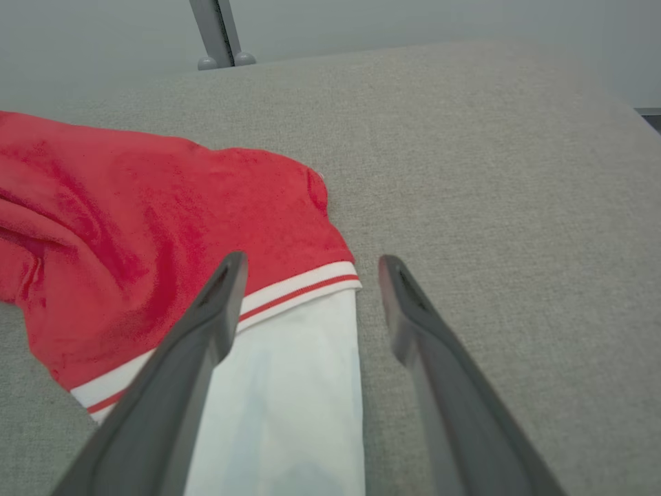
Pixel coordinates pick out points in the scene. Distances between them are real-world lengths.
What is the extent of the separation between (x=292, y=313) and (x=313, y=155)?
0.127 m

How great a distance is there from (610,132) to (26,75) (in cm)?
89.5

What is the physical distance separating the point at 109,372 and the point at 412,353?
158mm

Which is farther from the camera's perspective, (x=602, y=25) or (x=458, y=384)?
(x=602, y=25)

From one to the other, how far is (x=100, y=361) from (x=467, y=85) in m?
0.343

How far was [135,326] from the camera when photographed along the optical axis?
0.171m

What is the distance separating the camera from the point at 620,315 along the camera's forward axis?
0.184 m

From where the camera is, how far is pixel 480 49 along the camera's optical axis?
1.127ft

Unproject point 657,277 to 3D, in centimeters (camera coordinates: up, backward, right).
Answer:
(-1.7, -19.5, 19.0)

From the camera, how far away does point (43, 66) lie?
0.583 metres

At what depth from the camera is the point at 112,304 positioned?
0.171m

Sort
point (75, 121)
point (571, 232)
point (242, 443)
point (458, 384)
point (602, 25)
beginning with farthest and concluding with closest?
point (602, 25) > point (75, 121) > point (571, 232) > point (242, 443) > point (458, 384)

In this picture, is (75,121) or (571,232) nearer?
(571,232)

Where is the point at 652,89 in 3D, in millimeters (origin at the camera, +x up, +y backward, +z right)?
(310, -653, 633)

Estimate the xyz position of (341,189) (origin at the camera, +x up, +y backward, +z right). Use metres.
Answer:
(0.040, -0.233, 0.007)

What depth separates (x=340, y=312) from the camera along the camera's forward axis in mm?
183

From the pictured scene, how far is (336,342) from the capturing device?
0.176 meters

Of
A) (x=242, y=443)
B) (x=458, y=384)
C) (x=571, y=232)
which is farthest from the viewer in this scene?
(x=571, y=232)

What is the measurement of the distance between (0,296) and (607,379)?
0.334 m

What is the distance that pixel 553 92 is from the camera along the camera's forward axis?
0.295 m

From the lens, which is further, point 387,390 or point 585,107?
point 585,107

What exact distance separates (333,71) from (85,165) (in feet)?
0.781

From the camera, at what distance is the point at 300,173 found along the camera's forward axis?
8.64 inches
